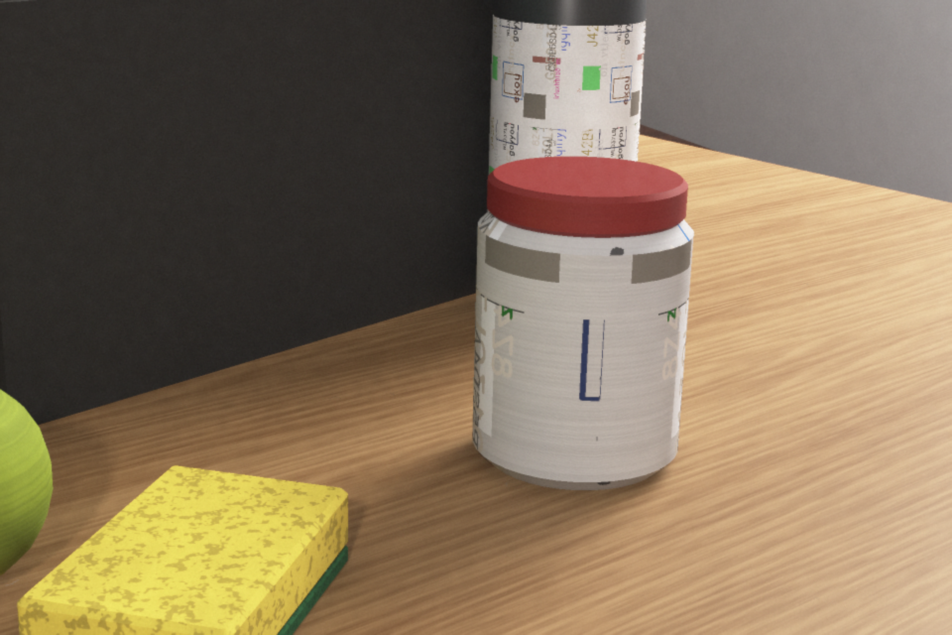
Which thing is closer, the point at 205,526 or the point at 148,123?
the point at 205,526

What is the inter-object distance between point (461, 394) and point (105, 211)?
0.560ft

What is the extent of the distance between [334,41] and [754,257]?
321 mm

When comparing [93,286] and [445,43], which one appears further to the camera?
[445,43]

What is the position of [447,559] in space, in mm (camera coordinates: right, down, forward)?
(-10, 82, 496)

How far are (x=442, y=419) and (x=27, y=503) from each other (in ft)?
0.683

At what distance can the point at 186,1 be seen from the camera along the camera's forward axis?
0.607 m

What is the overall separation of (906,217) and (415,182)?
15.92 inches

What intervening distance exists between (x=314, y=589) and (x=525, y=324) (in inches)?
5.08

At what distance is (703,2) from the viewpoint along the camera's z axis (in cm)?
515.7

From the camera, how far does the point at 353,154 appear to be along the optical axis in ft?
2.294

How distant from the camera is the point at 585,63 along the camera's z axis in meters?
0.700

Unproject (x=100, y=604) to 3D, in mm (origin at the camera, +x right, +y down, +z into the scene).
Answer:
(-104, 80, 407)

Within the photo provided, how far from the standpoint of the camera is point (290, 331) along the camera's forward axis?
694 millimetres

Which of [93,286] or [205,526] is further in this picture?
[93,286]

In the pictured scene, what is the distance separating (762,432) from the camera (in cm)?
61.2

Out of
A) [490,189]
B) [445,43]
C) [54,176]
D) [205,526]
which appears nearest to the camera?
[205,526]

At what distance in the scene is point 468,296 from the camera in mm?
786

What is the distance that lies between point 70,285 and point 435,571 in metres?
0.211

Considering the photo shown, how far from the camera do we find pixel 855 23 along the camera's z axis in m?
4.407

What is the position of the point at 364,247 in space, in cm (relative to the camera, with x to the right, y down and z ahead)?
(-5.5, -3.4, 71.9)

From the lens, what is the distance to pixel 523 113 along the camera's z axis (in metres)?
0.714

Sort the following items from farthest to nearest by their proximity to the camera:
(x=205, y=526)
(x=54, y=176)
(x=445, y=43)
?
(x=445, y=43) → (x=54, y=176) → (x=205, y=526)
